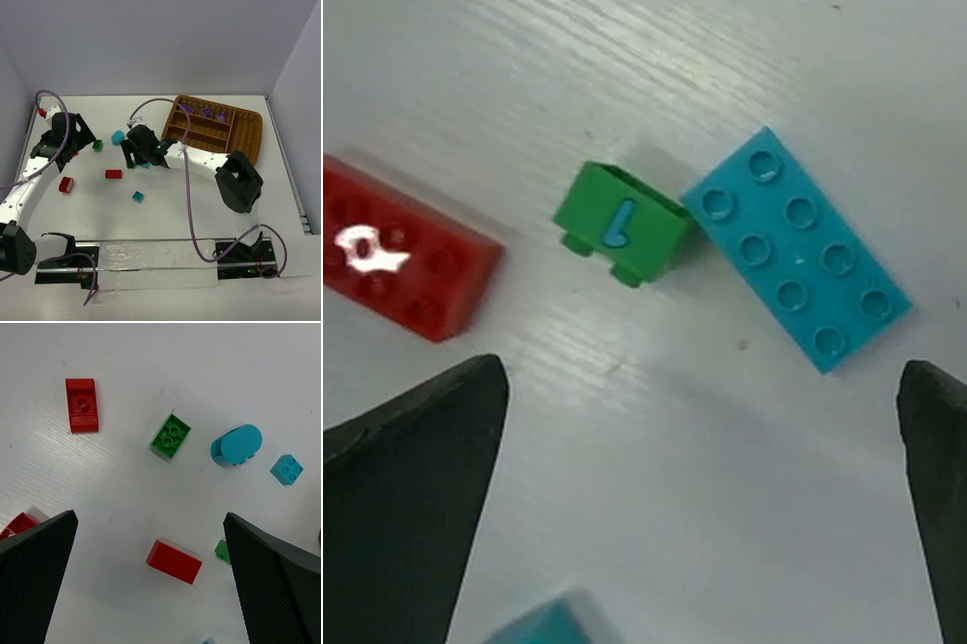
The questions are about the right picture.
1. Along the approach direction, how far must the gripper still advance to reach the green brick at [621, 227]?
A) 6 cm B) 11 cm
A)
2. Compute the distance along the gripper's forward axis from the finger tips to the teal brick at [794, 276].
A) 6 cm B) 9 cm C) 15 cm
A)
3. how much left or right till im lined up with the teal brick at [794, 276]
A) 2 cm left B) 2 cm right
B)
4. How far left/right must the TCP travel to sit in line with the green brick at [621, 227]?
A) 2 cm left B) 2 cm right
A)
